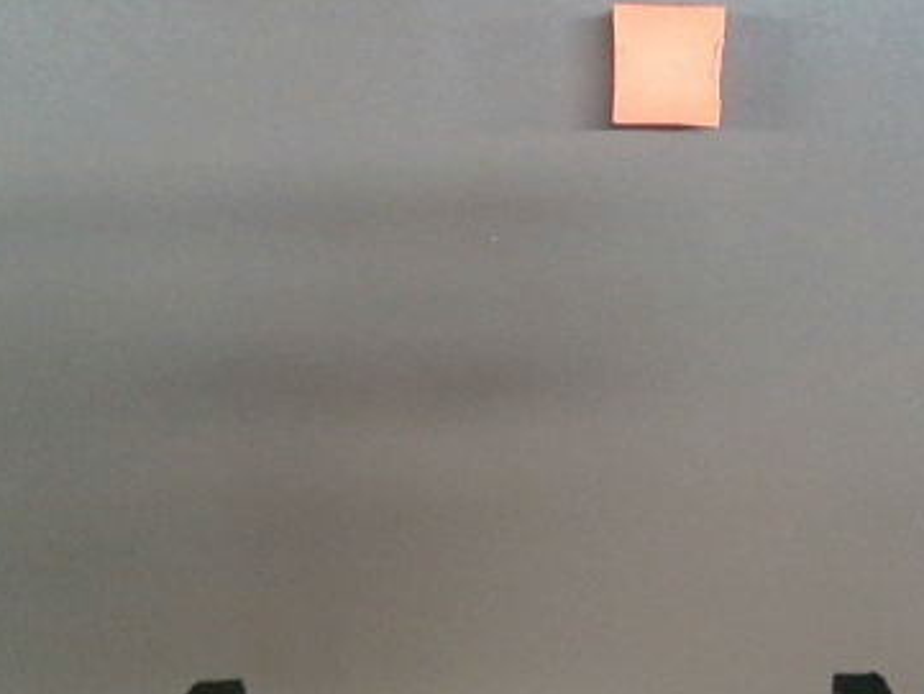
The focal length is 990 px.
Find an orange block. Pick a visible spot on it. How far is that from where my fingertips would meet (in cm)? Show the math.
Where the fingertips would meet: pixel (542, 690), depth ≈ 16.4 cm
Orange block: pixel (666, 44), depth ≈ 53.7 cm
Ahead = object depth − fingertip depth = 53.7 − 16.4 = 37.3 cm
Right of the fingertips ≈ 4.3 cm
Down from the fingertips ≈ -21.4 cm
Distance = √(ahead² + right² + down²) = √(37.3² + 4.3² + (-21.4)²) = 43.2 cm
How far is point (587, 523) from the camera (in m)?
0.66
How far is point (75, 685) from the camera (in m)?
0.70
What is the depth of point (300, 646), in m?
0.69
